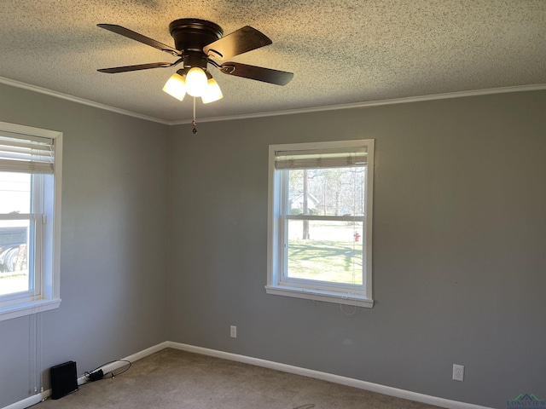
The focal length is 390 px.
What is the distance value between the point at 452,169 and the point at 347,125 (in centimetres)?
93

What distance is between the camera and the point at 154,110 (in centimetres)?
373

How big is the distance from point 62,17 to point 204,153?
2335mm

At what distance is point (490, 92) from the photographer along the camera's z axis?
2.91 meters

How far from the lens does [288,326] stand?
3682 mm

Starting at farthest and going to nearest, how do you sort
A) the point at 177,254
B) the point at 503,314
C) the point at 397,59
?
the point at 177,254 > the point at 503,314 > the point at 397,59

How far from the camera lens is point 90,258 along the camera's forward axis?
3494mm

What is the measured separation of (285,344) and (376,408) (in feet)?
3.26

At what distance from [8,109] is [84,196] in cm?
89

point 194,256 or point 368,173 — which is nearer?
point 368,173

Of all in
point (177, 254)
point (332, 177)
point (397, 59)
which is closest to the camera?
point (397, 59)

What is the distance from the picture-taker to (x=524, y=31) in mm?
1891

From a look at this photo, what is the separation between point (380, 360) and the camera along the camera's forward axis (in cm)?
330

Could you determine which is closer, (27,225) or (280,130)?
(27,225)

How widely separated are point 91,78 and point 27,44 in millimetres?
628

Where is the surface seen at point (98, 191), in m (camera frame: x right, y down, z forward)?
(-1.58, -0.12, 3.56)

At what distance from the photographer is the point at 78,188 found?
11.1 ft

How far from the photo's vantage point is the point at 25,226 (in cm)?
308

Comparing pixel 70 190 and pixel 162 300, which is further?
pixel 162 300

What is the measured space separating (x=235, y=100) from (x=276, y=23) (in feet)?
4.89

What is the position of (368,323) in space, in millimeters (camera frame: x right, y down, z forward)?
(815, 1011, 3342)

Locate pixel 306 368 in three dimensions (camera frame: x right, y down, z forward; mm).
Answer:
(307, 1498, 3588)

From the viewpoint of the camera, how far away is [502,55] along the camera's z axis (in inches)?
87.2
